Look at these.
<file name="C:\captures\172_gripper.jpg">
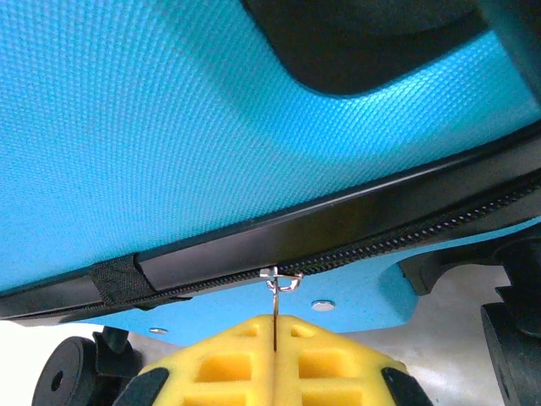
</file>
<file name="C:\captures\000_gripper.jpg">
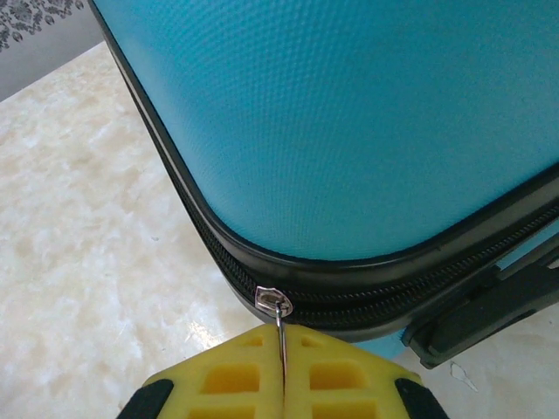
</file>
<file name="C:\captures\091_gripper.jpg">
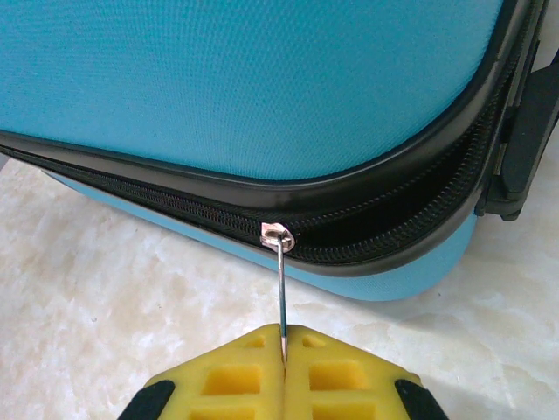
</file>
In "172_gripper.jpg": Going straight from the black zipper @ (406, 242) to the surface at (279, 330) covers 39 millimetres.
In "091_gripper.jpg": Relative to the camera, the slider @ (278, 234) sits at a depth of 100 millimetres.
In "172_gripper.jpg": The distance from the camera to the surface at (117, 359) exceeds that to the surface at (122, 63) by 190 millimetres.
